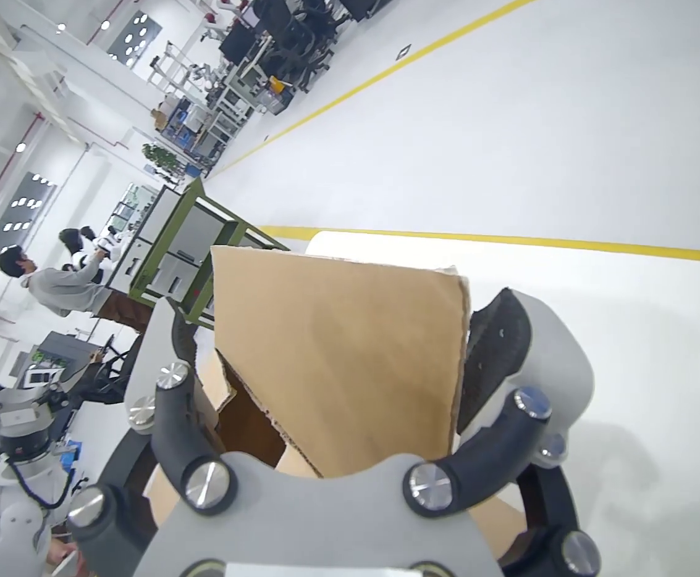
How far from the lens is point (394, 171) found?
5.355 feet

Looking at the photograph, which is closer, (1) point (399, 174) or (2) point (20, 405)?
(2) point (20, 405)

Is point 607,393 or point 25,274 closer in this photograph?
point 607,393

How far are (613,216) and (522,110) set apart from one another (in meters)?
0.639

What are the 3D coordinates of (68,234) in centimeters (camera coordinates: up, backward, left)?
(49.6, -245.9, 261.2)

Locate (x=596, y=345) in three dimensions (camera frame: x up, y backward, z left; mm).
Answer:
(-43, -226, -186)

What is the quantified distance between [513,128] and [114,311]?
306.8cm

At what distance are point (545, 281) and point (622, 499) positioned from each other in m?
0.166

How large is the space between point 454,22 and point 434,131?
1019 millimetres

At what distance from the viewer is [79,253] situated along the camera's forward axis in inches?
99.15

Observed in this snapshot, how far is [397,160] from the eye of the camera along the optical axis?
1.654m

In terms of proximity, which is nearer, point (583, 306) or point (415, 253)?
point (583, 306)

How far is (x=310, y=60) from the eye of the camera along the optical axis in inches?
146.43

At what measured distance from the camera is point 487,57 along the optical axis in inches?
57.24

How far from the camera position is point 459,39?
5.648 feet

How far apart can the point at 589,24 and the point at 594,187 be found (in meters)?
0.814

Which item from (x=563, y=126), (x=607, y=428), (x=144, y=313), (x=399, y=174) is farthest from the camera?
(x=144, y=313)

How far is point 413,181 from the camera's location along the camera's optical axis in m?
1.480

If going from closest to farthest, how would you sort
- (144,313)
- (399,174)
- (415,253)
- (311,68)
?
(415,253)
(399,174)
(144,313)
(311,68)

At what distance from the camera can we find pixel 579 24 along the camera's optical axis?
1113mm

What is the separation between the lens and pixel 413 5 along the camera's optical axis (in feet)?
8.139

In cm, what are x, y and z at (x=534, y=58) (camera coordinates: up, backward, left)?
(98.8, -122.2, -79.8)

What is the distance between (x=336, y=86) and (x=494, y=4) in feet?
6.147
